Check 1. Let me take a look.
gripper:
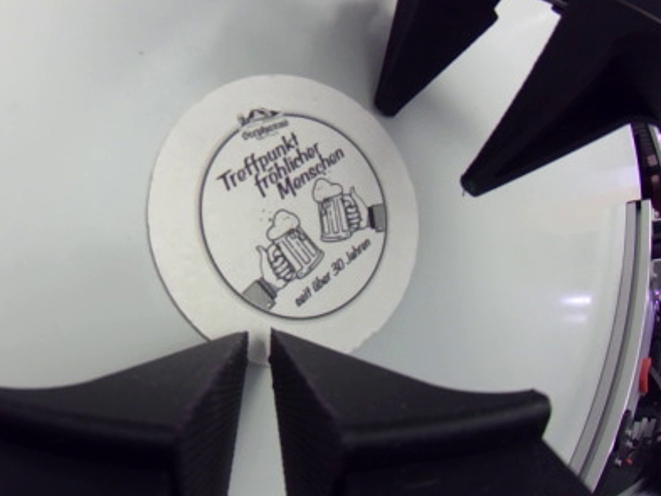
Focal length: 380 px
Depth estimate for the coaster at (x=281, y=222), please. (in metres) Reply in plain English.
The coaster at (x=281, y=222) lies at roughly 0.123 meters from the camera.
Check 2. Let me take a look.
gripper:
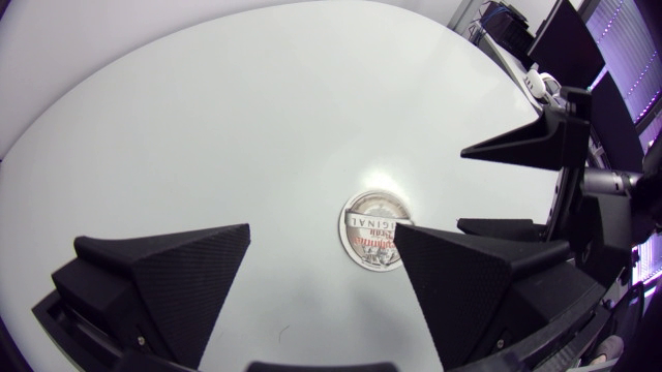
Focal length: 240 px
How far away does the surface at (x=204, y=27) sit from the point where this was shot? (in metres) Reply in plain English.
The surface at (x=204, y=27) is at a depth of 0.398 meters.
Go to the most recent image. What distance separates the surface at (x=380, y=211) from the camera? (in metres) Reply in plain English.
In camera coordinates, the surface at (x=380, y=211) has a depth of 0.274 meters.
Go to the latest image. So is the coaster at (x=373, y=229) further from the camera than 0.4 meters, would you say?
no
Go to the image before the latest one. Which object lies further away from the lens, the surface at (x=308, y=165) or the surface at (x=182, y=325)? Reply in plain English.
Between the surface at (x=308, y=165) and the surface at (x=182, y=325), the greater distance from the camera belongs to the surface at (x=308, y=165).
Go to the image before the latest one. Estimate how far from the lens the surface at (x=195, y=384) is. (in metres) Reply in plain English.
The camera sees the surface at (x=195, y=384) at a depth of 0.068 meters.
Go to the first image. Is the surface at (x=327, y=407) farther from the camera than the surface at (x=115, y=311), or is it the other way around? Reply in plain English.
Of the two, the surface at (x=327, y=407) and the surface at (x=115, y=311), the farther is the surface at (x=115, y=311).
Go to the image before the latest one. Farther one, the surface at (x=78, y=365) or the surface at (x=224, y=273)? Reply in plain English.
Of the surface at (x=78, y=365) and the surface at (x=224, y=273), the more distant from the viewpoint is the surface at (x=224, y=273).
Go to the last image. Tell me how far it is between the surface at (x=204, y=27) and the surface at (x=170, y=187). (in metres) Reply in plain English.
The distance of the surface at (x=204, y=27) from the surface at (x=170, y=187) is about 0.373 meters.
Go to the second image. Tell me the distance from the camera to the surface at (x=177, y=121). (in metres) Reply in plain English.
In camera coordinates, the surface at (x=177, y=121) has a depth of 0.278 meters.
